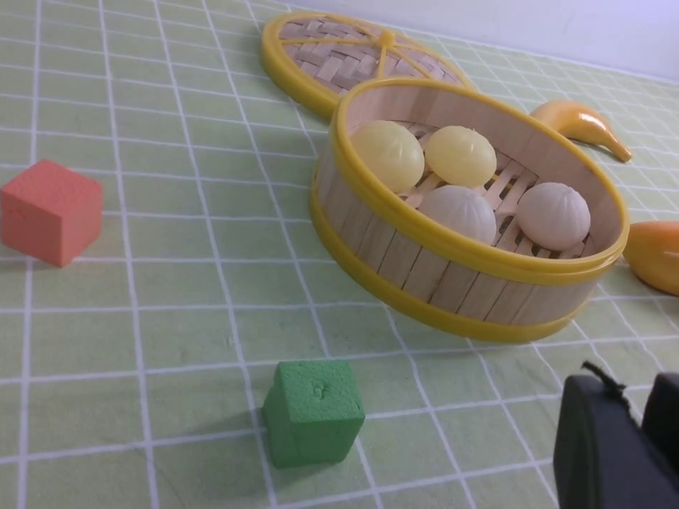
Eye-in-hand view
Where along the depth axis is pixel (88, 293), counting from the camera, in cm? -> 33.1 cm
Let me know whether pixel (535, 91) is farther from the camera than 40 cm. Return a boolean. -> True
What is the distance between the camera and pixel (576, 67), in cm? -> 93.2 cm
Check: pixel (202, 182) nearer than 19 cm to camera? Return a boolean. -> False
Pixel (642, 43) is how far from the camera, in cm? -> 97.0 cm
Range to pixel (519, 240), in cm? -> 45.9 cm
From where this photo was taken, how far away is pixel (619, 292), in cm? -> 48.6 cm
